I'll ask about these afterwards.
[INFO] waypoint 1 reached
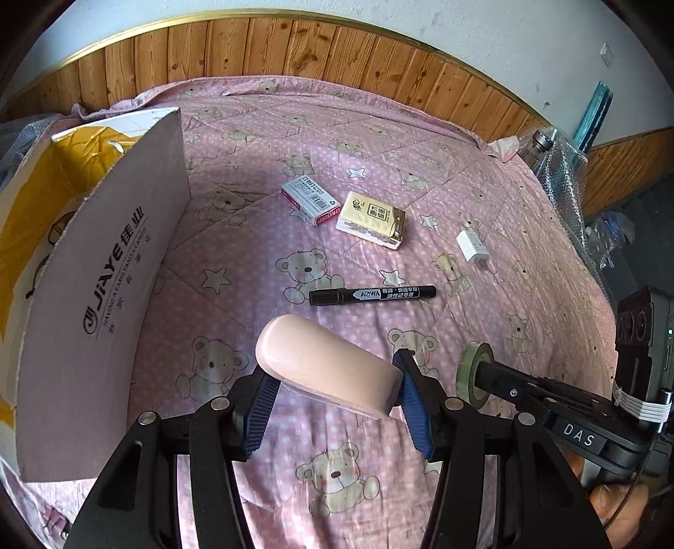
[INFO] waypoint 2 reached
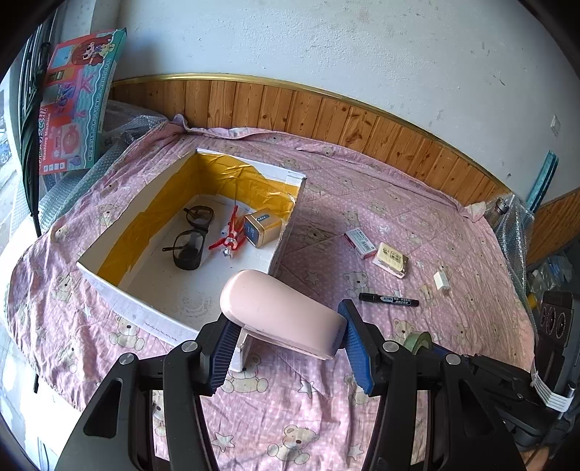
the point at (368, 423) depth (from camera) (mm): 222
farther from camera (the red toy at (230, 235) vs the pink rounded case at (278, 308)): red toy
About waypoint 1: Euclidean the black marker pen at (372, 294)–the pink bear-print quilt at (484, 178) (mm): 486
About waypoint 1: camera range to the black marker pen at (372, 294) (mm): 242
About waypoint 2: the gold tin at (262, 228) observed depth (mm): 372
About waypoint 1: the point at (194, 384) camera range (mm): 172
